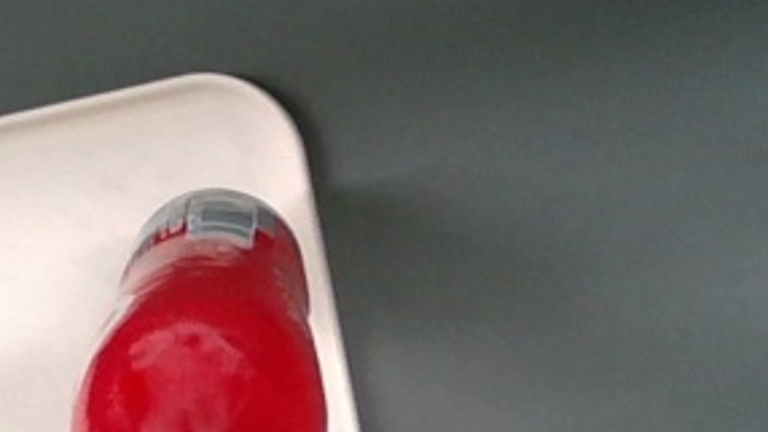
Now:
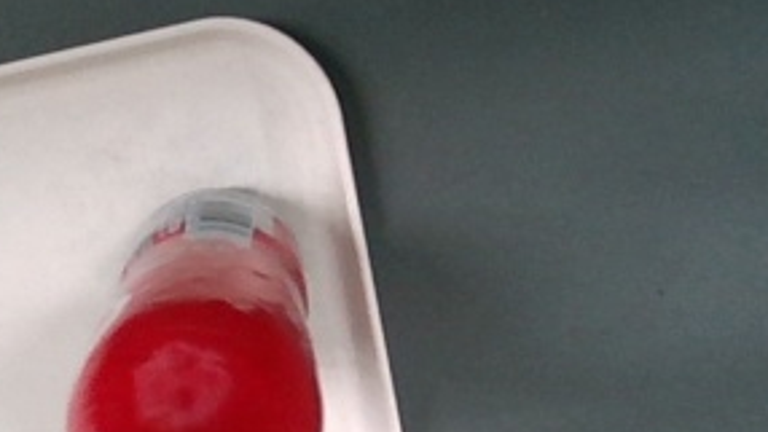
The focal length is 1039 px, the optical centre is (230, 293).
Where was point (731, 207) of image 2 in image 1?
[639, 232]
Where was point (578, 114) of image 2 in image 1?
[507, 153]
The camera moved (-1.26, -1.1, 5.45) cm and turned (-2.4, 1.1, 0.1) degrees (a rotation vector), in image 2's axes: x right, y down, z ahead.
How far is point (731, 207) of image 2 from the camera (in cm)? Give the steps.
Same point in image 1: (639, 232)
Lens distortion: small
Without the rotation = (639, 232) rotated by (2.4, -1.1, -0.1) degrees = (617, 188)
Disparity in x = 617 − 731 = -114 px
Pixels from centre = 617 − 230 = 387 px
Depth = (focal length × move right − pixels from centre × move ahead) / disparity = (1039 × (-1.26) − 387 × 5.45) / (-114) = (-1309.14 − 2109.15) / (-114) = -3418.29 / (-114) = 30.0 cm
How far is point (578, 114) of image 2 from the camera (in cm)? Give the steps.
Same point in image 1: (507, 153)
Lens distortion: small
Without the rotation = (507, 153) rotated by (2.4, -1.1, -0.1) degrees = (487, 109)
Disparity in x = 487 − 578 = -91 px
Pixels from centre = 487 − 230 = 257 px
Depth = (focal length × move right − pixels from centre × move ahead) / disparity = (1039 × (-1.26) − 257 × 5.45) / (-91) = (-1309.14 − 1400.65) / (-91) = -2709.79 / (-91) = 29.8 cm
